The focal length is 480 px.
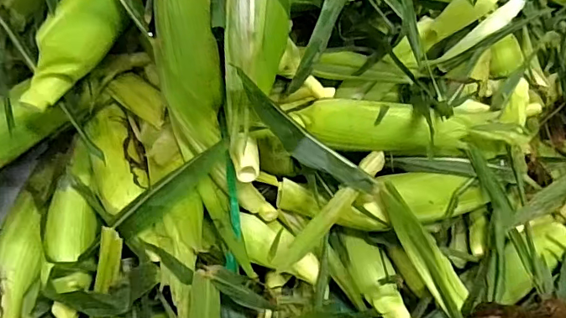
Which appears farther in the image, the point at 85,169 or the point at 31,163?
the point at 31,163

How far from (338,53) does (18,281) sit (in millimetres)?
447

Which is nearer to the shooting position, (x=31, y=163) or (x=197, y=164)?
(x=197, y=164)

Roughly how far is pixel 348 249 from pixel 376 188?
0.10 m

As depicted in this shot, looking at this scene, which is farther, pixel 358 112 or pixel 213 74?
pixel 358 112

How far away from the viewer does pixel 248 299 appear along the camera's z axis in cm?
48.5

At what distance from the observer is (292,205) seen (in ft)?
1.81

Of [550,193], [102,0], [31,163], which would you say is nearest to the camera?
[102,0]

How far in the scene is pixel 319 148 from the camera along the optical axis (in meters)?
0.51

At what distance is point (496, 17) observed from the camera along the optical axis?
0.67 meters

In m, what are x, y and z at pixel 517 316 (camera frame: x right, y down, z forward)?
(0.138, 0.093, 0.283)

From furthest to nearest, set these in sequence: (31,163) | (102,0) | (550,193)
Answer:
(31,163) → (550,193) → (102,0)

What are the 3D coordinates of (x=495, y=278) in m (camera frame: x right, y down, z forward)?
(0.256, 0.143, 0.574)

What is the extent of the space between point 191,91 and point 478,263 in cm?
39.2

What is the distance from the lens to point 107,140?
1.783 ft

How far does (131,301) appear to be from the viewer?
49.4 centimetres

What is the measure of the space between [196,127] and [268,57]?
0.328 feet

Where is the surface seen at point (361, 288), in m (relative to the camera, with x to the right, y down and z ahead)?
(0.094, 0.153, 0.572)

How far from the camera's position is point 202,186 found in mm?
510

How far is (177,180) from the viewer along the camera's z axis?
0.49 m

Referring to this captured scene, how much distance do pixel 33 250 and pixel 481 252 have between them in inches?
20.65

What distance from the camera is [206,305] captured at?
463mm
